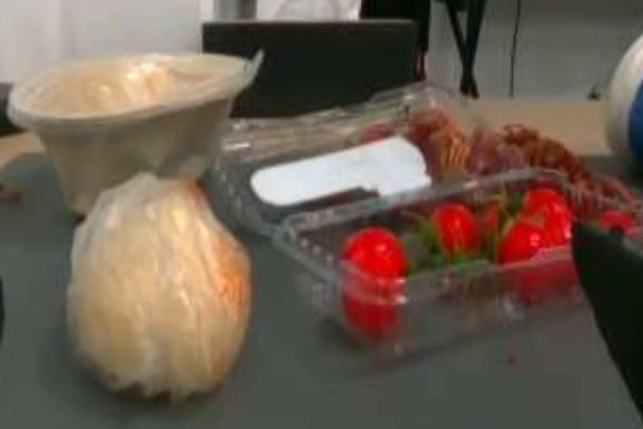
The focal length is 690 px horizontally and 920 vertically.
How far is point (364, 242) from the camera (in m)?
0.341
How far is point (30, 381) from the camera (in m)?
0.293
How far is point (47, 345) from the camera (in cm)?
31.9
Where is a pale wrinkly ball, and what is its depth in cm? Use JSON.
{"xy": [157, 299], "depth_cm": 26.1}
